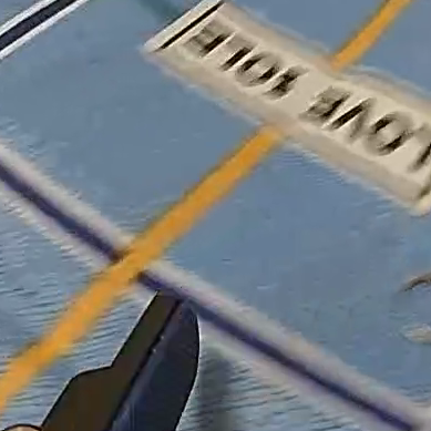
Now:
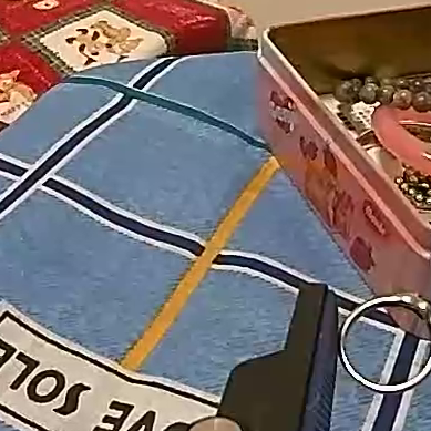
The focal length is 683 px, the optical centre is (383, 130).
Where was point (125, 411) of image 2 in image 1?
[341, 97]
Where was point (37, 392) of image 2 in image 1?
[247, 75]
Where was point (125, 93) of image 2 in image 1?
out of view
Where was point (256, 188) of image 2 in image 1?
out of view
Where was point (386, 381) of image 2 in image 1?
out of view
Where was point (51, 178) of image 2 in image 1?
out of view
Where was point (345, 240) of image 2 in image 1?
out of view
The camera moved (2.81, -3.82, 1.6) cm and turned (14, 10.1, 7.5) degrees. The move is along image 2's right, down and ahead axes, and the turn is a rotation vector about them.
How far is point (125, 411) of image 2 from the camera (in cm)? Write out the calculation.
Match in image 1: (341, 97)
Lens distortion: too large to triangulate
Estimated depth ≈ 17.5 cm
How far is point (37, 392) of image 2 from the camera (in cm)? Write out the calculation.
Match in image 1: (247, 75)
Lens distortion: too large to triangulate
Estimated depth ≈ 17.0 cm
